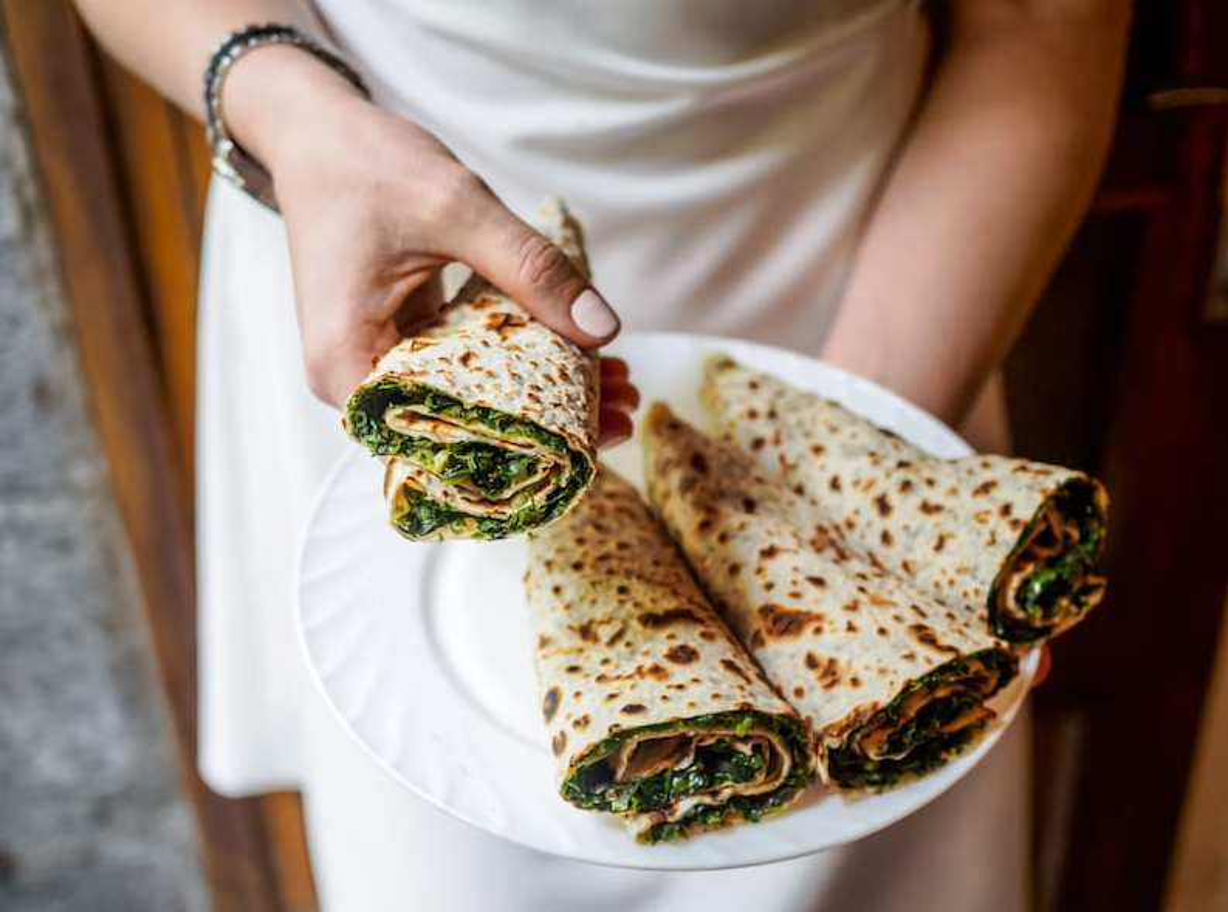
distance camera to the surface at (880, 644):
55 centimetres.
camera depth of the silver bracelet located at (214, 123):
59 centimetres.
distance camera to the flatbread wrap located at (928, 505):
60 centimetres.
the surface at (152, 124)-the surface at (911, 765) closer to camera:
The surface at (911, 765).
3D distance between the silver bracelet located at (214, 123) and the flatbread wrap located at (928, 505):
29 centimetres.
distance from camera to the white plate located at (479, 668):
56 centimetres.
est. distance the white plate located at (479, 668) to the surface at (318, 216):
16 centimetres.
